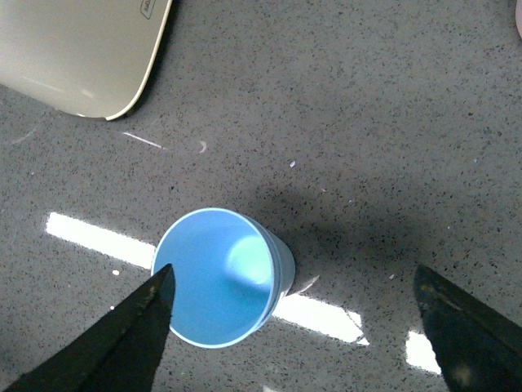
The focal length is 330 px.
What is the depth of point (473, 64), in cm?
24.2
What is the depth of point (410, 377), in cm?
22.7
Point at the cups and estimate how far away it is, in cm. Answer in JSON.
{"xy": [216, 278], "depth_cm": 24.6}
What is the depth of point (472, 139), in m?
0.235
